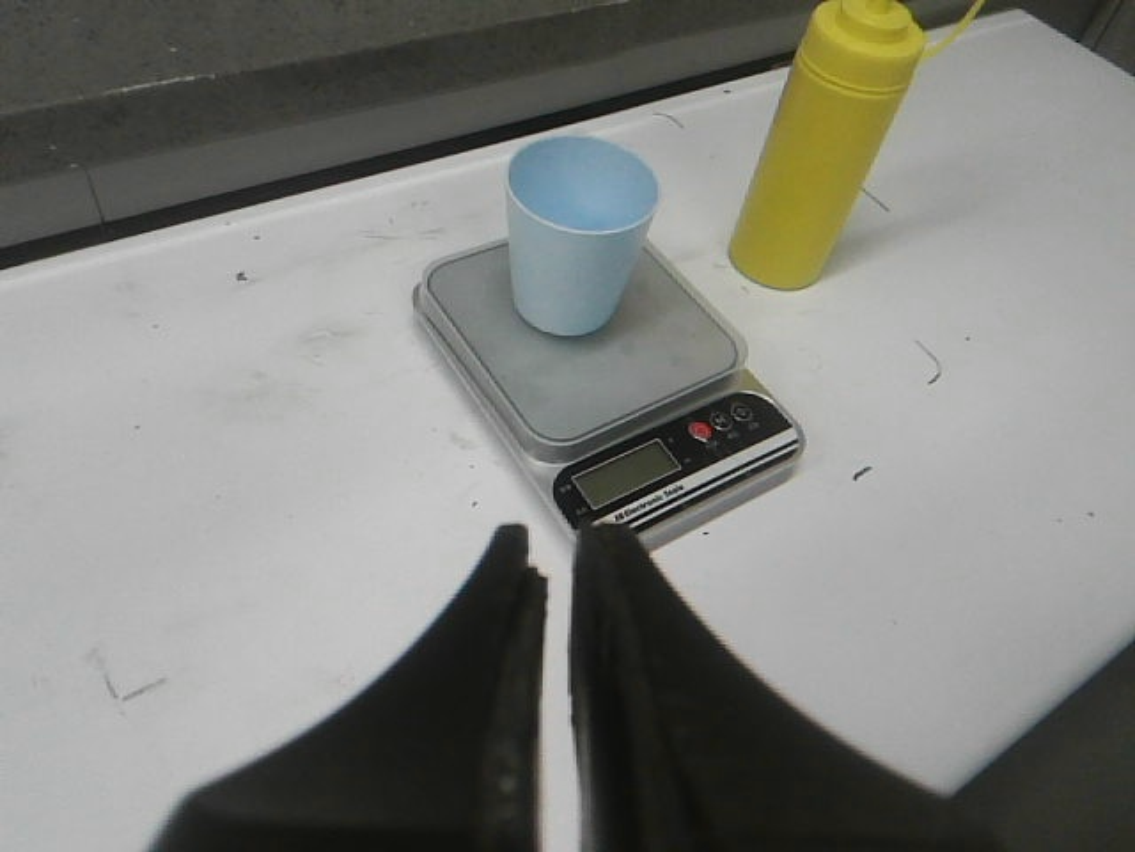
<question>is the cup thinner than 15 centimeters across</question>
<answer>Yep</answer>
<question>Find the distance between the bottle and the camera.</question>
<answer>44.5 centimeters</answer>
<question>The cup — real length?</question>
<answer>9.9 centimeters</answer>
